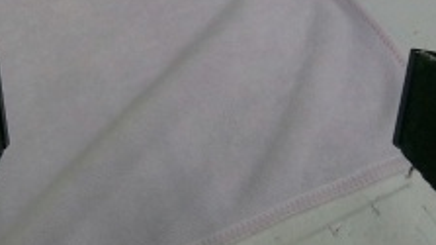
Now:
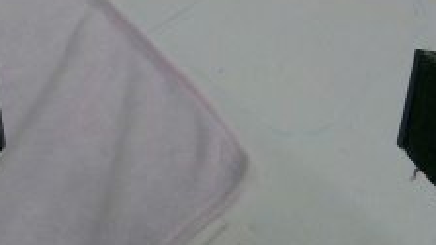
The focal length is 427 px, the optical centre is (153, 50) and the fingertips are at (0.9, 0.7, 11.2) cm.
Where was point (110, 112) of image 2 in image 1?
[291, 44]
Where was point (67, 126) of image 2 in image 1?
[247, 46]
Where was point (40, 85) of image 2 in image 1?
[221, 3]
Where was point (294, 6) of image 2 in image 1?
out of view
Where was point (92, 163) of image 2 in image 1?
[270, 86]
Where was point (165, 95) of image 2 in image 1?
[353, 40]
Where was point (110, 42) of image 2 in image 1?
out of view
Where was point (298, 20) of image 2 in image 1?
out of view
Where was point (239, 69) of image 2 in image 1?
out of view
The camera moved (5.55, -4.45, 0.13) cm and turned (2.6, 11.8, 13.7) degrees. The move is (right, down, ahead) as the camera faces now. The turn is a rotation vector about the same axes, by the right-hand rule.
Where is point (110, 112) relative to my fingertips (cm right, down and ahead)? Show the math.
In image 1: (291, 44)
Lens distortion: small
Without the rotation = (291, 44) rotated by (-2.6, -11.8, -13.7) degrees = (197, 42)
Parallax in x = 197 - 110 = 87 px
Pixels from centre = 197 - 153 = 44 px
Depth = (focal length * move right - pixels from centre * move ahead) / parallax = (427 * 5.55 - 44 * 0.13) / 87 = (2369.85 - 5.72) / 87 = 2364.13 / 87 = 27.2 cm
Right of the camera = (x - centre x) * depth / focal length = (110 - 153) * 27.2 / 427 = -2.7 cm
Down from the camera = (y - centre y) * depth / focal length = (112 - 50) * 27.2 / 427 = 3.9 cm
From the fingertips = (right, down, depth) - fingertips = (-2.7, 3.9, 27.2) - (0.9, 0.7, 11.2) = (-3.6, 3.2, 16.0) cm
Between the fingers? no
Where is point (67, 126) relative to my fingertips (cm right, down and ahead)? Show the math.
In image 1: (247, 46)
Lens distortion: small
Without the rotation = (247, 46) rotated by (-2.6, -11.8, -13.7) degrees = (157, 54)
Parallax in x = 157 - 67 = 90 px
Pixels from centre = 157 - 153 = 4 px
Depth = (focal length * move right - pixels from centre * move ahead) / parallax = (427 * 5.55 - 4 * 0.13) / 90 = (2369.85 - 0.52) / 90 = 2369.33 / 90 = 26.3 cm
Right of the camera = (x - centre x) * depth / focal length = (67 - 153) * 26.3 / 427 = -5.3 cm
Down from the camera = (y - centre y) * depth / focal length = (126 - 50) * 26.3 / 427 = 4.7 cm
From the fingertips = (right, down, depth) - fingertips = (-5.3, 4.7, 26.3) - (0.9, 0.7, 11.2) = (-6.2, 4.0, 15.1) cm
Between the fingers? no
